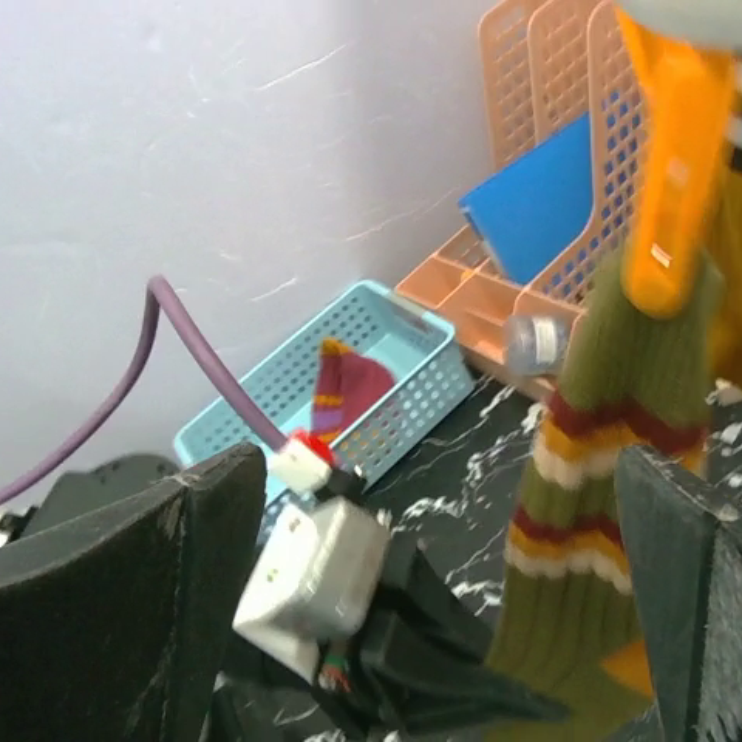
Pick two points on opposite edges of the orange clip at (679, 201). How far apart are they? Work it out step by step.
True span ≈ 6.3 cm
Opposite edges: (676, 41), (682, 303)
Span in the image = √((682 - 676)² + (303 - 41)²) = 262 px
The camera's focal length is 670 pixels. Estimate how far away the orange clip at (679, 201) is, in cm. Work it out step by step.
Distance from the camera = focal length · true span / span in the image = 670 · 6.3 / 262 = 16.1 cm
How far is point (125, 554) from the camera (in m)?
0.089
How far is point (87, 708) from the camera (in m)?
0.079
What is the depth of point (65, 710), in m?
0.075
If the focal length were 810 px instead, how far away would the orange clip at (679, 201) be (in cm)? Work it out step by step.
Distance from the camera = focal length · true span / span in the image = 810 · 6.3 / 262 = 19.5 cm
